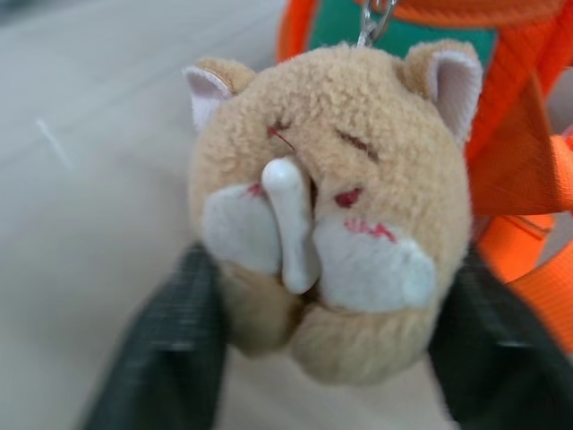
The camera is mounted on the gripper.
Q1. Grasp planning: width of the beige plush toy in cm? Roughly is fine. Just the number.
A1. 6

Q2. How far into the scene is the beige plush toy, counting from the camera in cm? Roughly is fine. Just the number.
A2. 7

